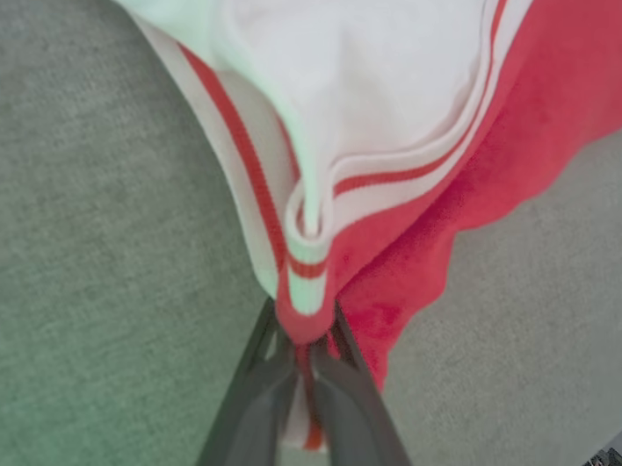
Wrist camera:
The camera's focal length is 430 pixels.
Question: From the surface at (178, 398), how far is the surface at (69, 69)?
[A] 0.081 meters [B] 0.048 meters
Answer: A

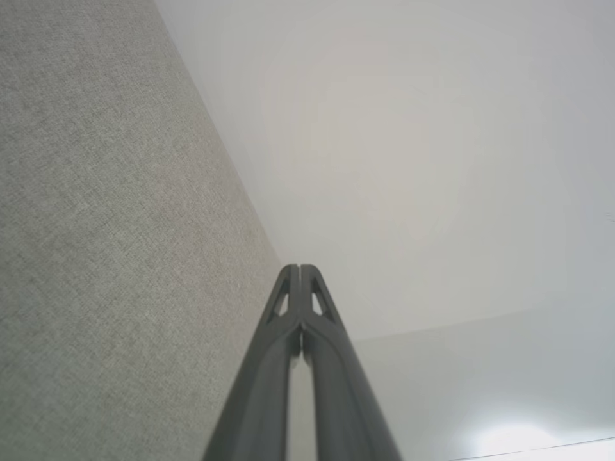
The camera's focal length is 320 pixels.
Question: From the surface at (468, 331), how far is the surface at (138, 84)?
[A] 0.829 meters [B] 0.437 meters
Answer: A

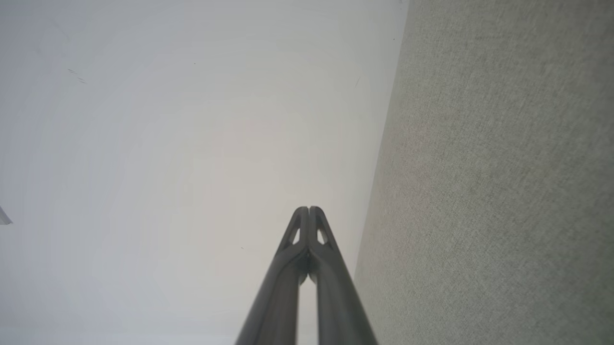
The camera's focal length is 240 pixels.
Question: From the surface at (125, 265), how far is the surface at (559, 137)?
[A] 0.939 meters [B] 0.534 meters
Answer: A

